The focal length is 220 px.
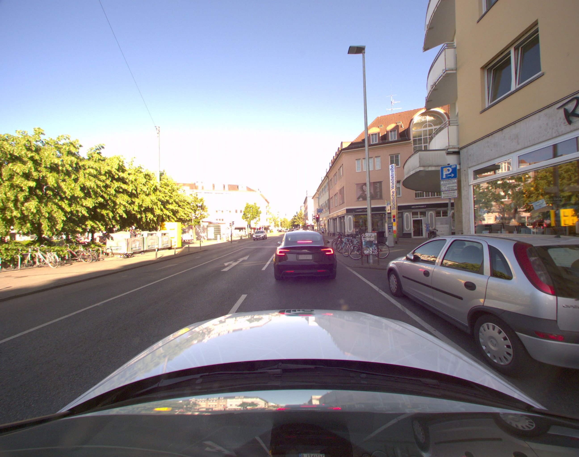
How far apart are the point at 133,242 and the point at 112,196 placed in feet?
10.6

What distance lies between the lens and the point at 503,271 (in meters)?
2.32

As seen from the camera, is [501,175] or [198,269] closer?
[501,175]

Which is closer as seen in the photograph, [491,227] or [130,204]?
[491,227]

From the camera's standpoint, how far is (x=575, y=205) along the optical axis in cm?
544

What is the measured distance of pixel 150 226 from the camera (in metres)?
18.2

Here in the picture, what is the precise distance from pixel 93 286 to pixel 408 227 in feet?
87.0

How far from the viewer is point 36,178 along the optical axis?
9.98 meters

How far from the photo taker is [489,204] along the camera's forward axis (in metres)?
8.21

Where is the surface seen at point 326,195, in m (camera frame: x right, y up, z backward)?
(6.58, 6.28, -43.91)

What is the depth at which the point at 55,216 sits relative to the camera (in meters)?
10.8

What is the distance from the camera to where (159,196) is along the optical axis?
18.3m

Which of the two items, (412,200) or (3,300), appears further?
(412,200)

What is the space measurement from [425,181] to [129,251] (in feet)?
60.4

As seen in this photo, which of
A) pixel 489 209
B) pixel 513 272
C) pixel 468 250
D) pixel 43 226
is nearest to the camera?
pixel 513 272

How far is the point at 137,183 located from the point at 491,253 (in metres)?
20.0

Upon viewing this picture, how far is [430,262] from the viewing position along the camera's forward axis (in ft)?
11.4

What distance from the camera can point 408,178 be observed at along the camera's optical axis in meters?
10.3

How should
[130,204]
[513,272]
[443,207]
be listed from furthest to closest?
[443,207] → [130,204] → [513,272]

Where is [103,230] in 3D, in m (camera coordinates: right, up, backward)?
(-11.38, -0.20, -12.97)

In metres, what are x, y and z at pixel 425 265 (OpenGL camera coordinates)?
(2.18, -0.63, -3.57)

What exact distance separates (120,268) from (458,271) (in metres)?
12.7

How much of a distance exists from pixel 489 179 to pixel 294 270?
7.34m
